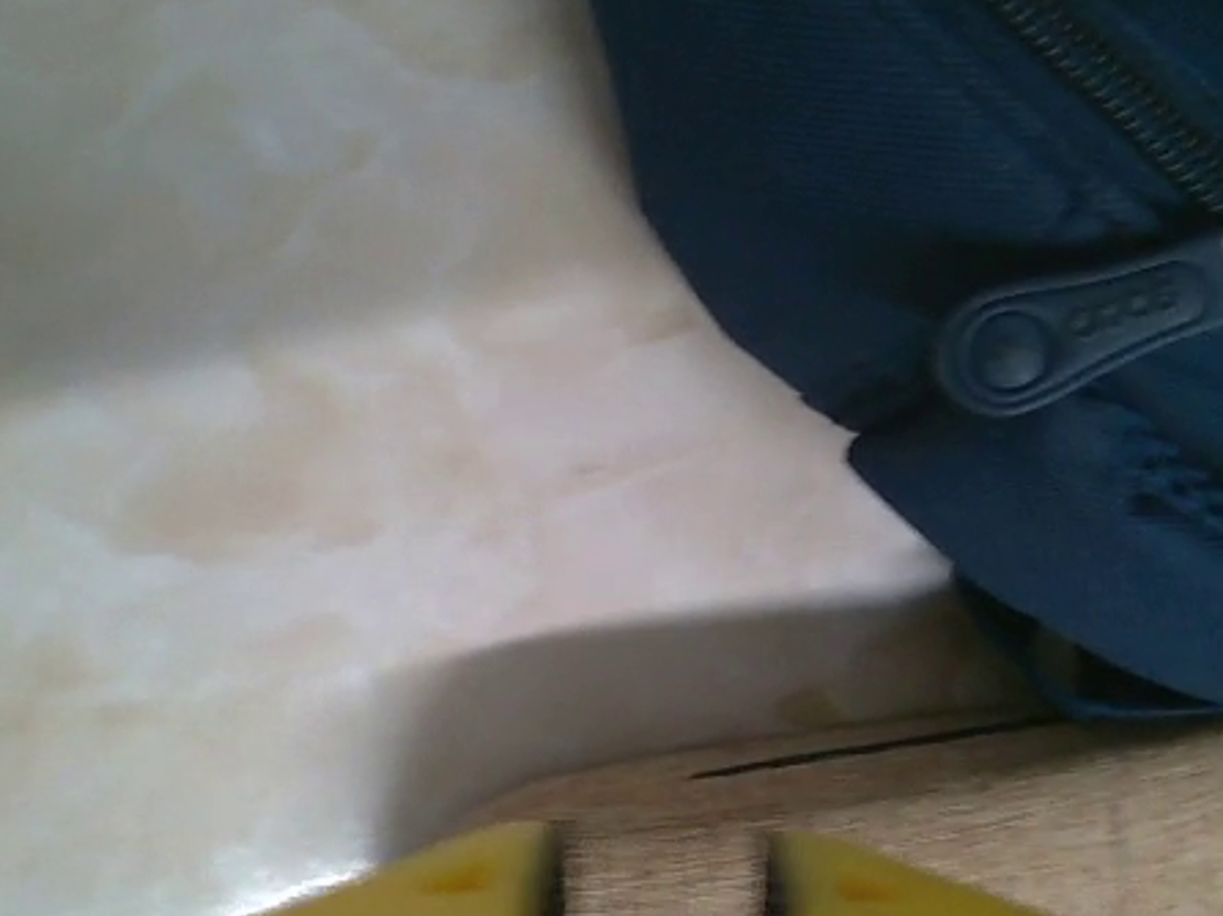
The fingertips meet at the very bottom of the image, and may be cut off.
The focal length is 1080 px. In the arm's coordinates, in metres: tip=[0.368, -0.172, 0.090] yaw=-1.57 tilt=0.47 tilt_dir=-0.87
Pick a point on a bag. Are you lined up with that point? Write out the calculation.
Bag: pixel (1109, 157)
Where the gripper would land: (481, 639)
Offset right in the picture: about 0.049 m
Offset up in the picture: about 0.065 m
Picture right, in the arm's axes = (cos(yaw), sin(yaw)) = (cos(-1.57), sin(-1.57)) = (0.001, -1.000)
Picture up, in the arm's axes = (-sin(yaw), cos(yaw)) = (1.000, 0.001)
Move = offset right * picture right + offset up * picture up = 0.049 * (0.001, -1.000) + 0.065 * (1.000, 0.001) = (0.065, -0.049) m
Target = tip + move = (0.368, -0.172) + (0.065, -0.049) = (0.433, -0.221) m
Distance to move = sqrt(0.065^2 + (-0.049)^2) = 0.081 m
Lined up (within 0.02 m)? 0.081 >= 0.02, so no
